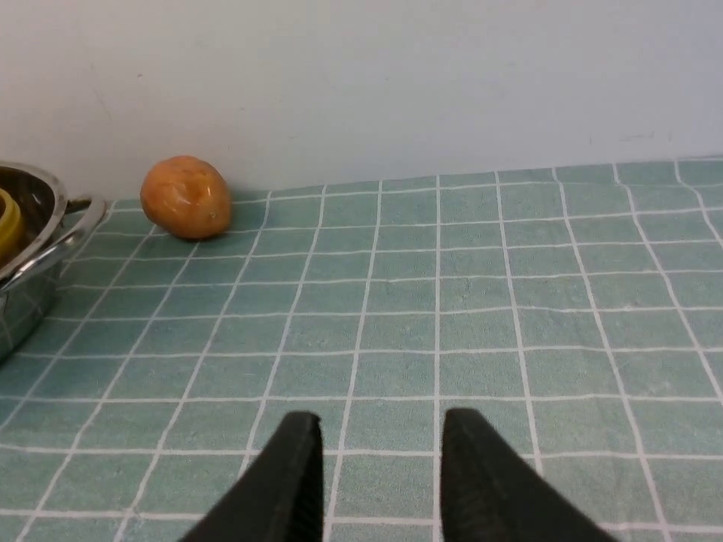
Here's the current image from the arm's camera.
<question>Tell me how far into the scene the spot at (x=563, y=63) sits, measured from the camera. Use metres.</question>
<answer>Approximately 0.527 m</answer>
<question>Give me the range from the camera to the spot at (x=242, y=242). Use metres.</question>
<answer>Approximately 0.538 m</answer>
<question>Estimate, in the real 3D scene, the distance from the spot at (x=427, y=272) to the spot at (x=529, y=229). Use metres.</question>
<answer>Approximately 0.091 m</answer>
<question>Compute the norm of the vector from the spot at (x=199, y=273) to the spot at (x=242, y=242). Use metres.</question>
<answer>Approximately 0.049 m</answer>
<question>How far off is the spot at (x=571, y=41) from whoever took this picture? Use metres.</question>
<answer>Approximately 0.516 m</answer>
